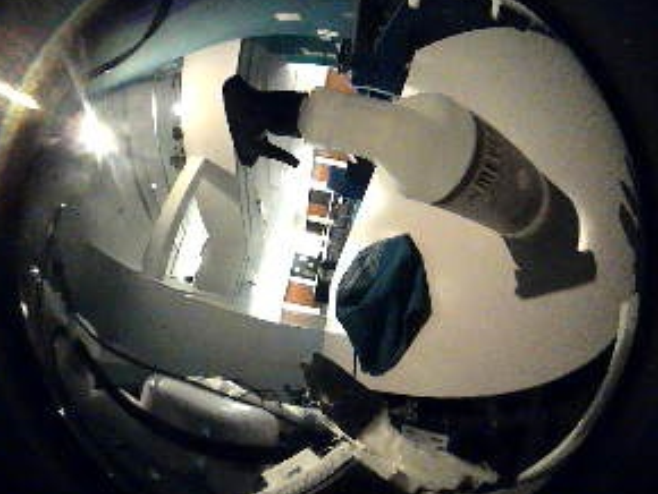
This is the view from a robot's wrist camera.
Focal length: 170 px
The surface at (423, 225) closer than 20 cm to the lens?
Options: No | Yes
No
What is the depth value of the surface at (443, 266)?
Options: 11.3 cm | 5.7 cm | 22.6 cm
22.6 cm
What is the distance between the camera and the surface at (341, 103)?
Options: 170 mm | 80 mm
80 mm
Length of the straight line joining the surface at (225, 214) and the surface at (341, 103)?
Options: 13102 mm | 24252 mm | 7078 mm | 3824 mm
3824 mm
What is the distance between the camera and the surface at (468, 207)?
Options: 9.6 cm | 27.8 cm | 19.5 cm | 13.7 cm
9.6 cm
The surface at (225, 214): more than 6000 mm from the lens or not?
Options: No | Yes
No
